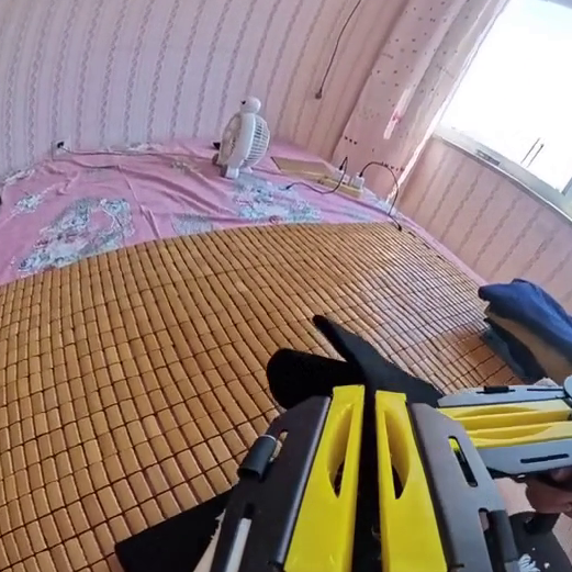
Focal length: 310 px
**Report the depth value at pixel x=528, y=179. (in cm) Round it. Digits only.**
139

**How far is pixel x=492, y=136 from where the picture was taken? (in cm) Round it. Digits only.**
156

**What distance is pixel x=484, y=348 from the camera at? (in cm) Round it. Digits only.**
72

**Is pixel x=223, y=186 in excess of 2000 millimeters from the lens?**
no

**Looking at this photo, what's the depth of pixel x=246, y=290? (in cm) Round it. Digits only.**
72

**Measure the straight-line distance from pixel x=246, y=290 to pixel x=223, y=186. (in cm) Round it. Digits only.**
64

